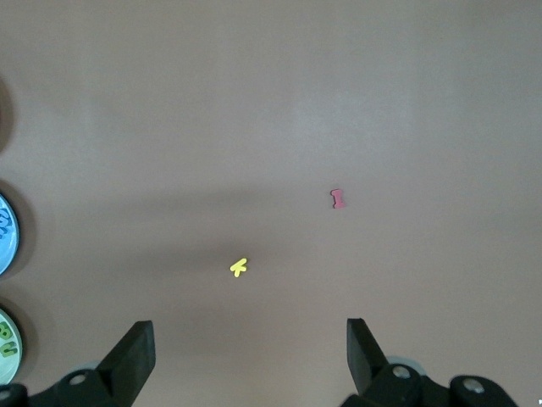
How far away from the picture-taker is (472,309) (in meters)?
0.582

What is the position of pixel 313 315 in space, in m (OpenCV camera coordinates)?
(0.074, 0.201, 0.593)

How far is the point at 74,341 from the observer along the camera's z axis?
0.614m

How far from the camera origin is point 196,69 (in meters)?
0.537

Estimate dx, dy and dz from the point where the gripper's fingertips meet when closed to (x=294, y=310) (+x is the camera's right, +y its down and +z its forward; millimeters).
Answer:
(49, 132, 429)

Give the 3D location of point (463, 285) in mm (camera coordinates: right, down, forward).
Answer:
(338, 142, 576)

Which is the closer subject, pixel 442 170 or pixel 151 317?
pixel 442 170

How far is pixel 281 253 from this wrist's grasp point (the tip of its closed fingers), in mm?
415

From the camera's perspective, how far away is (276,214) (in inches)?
22.37

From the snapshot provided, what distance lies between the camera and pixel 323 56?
528 mm

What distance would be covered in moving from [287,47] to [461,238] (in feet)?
1.438

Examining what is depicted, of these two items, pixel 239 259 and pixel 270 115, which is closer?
pixel 270 115

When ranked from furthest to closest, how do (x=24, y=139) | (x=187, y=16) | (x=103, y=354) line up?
(x=103, y=354)
(x=24, y=139)
(x=187, y=16)

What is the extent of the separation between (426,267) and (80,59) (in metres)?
0.686

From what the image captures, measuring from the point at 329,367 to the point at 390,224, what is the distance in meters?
0.290

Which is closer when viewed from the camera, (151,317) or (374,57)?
(374,57)

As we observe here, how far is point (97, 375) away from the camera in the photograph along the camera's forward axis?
103mm

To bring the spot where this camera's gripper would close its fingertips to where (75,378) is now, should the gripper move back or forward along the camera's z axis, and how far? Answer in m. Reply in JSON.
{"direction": "back", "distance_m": 0.061}

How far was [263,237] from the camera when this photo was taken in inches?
22.62

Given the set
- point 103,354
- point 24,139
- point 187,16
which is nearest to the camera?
point 187,16

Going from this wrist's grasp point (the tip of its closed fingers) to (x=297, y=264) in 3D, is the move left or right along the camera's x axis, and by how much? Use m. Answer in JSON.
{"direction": "right", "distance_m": 0.054}

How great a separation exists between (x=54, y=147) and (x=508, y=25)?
773 mm

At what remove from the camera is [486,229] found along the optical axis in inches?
22.07

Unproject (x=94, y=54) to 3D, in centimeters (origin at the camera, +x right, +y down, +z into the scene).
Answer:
(-29.6, -24.8, 53.7)

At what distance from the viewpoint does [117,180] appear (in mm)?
567

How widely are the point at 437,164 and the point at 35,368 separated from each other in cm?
83.0

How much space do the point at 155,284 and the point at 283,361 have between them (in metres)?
0.276
